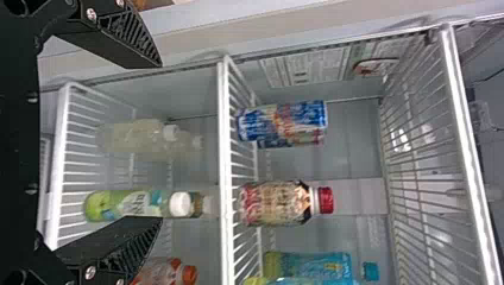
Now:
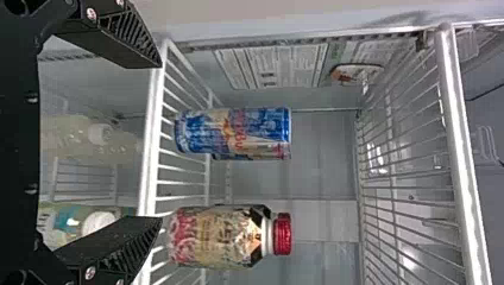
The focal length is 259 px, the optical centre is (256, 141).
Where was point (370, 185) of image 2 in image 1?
[394, 162]
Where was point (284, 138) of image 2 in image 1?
[322, 123]
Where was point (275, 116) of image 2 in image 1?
[314, 107]
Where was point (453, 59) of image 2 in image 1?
[452, 52]
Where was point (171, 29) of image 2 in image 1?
[228, 46]
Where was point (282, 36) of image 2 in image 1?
[313, 44]
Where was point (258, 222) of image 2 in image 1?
[307, 189]
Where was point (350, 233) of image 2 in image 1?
[379, 206]
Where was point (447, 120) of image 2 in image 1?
[451, 99]
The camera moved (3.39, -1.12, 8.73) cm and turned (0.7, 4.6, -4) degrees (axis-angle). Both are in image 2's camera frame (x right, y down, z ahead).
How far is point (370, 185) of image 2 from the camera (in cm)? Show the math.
Same point in image 1: (394, 162)
Lens distortion: small
Corrected for the turn = (394, 162) rotated by (-0.7, -4.6, 4) degrees = (367, 173)
Disparity in y = 173 - 185 = -12 px
Pixels from centre = 173 - 141 = 32 px
Depth = (focal length * move down - pixels from centre * move ahead) / disparity = (259 * (-1.12) - 32 * 8.73) / (-12) = (-290.08 - 279.36) / (-12) = -569.44 / (-12) = 47.5 cm
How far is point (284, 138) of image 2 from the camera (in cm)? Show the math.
Same point in image 1: (322, 123)
Lens distortion: small
Corrected for the turn = (322, 123) rotated by (-0.7, -4.6, 4) degrees = (301, 130)
Disparity in x = 301 - 284 = 17 px
Pixels from centre = 301 - 256 = 45 px
Depth = (focal length * move right - pixels from centre * move ahead) / disparity = (259 * 3.39 - 45 * 8.73) / 17 = (878.01 - 392.85) / 17 = 485.16 / 17 = 28.5 cm
